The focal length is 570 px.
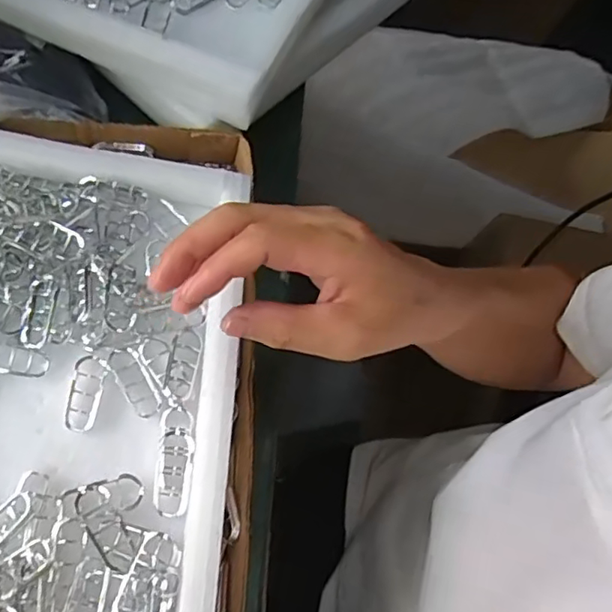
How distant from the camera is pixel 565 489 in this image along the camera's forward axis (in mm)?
341

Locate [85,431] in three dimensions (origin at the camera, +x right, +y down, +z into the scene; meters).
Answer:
(-0.144, 0.081, 0.347)

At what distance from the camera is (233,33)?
1.451 ft

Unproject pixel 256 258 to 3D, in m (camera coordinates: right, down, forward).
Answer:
(-0.026, -0.022, 0.274)

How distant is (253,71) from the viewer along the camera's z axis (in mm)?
427

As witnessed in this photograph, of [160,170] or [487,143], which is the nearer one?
[160,170]

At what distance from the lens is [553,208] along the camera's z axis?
0.998 m

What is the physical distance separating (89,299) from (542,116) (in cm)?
89.6

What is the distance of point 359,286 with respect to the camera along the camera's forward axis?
291 mm

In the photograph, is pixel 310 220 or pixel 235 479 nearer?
pixel 310 220

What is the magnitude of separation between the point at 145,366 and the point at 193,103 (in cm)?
21.5

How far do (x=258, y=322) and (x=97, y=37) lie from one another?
0.920 ft

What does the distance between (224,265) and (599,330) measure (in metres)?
0.280

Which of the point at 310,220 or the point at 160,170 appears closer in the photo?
the point at 310,220

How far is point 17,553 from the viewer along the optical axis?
297 mm

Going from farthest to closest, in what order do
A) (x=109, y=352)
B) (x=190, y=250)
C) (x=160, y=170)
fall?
(x=160, y=170) → (x=109, y=352) → (x=190, y=250)

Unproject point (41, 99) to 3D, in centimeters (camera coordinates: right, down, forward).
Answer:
(-21.8, -16.9, 44.1)

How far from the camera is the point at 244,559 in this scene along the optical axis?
0.355 meters

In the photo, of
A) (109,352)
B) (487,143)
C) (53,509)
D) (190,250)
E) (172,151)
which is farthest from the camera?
(487,143)

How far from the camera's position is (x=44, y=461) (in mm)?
336

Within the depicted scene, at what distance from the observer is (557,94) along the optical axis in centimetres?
103.1

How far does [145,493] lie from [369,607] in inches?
8.35

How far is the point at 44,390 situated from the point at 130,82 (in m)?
0.262
